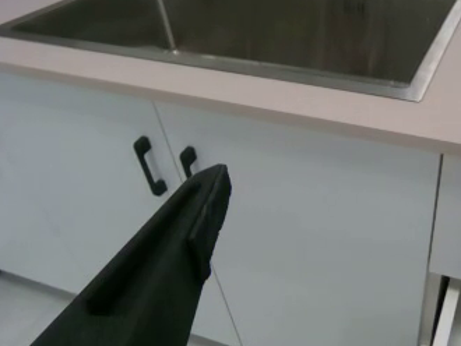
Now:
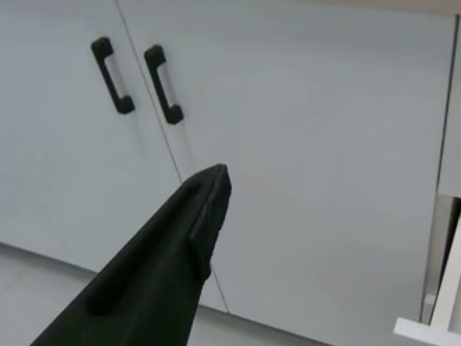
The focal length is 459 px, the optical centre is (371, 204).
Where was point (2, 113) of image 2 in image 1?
[46, 184]
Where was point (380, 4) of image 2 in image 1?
[380, 142]
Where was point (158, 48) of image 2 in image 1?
[191, 149]
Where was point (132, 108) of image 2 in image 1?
[164, 190]
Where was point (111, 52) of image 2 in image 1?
[149, 148]
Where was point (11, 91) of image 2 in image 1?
[57, 168]
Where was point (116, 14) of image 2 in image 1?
[156, 123]
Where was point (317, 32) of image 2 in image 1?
[328, 152]
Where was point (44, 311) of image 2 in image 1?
hidden
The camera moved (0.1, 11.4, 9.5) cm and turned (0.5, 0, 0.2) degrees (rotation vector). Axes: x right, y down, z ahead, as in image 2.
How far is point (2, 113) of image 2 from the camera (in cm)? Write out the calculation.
Same point in image 1: (46, 184)
Lens distortion: small
With the camera's turn undone = (46, 184) rotated by (-0.5, 0, -0.2) degrees = (46, 189)
Parallax in y = 189 − 113 = 76 px
Pixels from centre = 189 − 204 = -15 px
Depth = (focal length × move down − pixels from centre × move ahead) / parallax = (459 × 11.4 − (-15) × 9.5) / 76 = (5232.6 − (-142.5)) / 76 = 5375.1 / 76 = 70.7 cm
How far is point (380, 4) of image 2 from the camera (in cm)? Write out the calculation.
Same point in image 1: (380, 142)
Lens distortion: small
With the camera's turn undone = (380, 142) rotated by (-0.5, 0, -0.2) degrees = (380, 146)
Parallax in y = 146 − 4 = 142 px
Pixels from centre = 146 − 204 = -58 px
Depth = (focal length × move down − pixels from centre × move ahead) / parallax = (459 × 11.4 − (-58) × 9.5) / 142 = (5232.6 − (-551)) / 142 = 5783.6 / 142 = 40.7 cm
